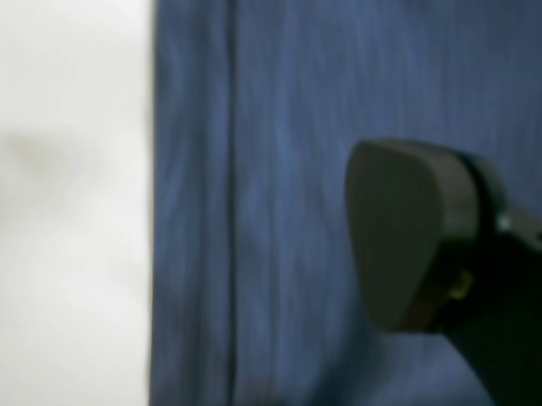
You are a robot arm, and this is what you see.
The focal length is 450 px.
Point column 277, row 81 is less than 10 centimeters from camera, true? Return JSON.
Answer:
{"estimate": false}
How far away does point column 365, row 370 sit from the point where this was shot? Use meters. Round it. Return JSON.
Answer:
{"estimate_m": 0.20}
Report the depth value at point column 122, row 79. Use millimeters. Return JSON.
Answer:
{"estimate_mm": 184}
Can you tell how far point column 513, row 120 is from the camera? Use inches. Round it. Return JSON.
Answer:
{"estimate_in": 8}
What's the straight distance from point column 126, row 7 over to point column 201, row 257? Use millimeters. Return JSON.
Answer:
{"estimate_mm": 111}
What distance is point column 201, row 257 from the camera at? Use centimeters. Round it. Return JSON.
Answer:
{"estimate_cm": 19}
